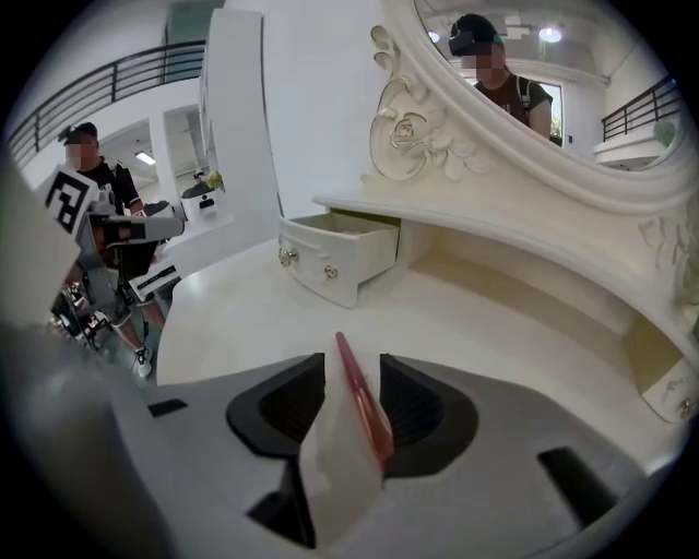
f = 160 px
Find the thin red makeup pencil and give the pixel. x=360, y=400
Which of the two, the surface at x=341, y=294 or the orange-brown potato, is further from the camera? I can't find the orange-brown potato in this picture.
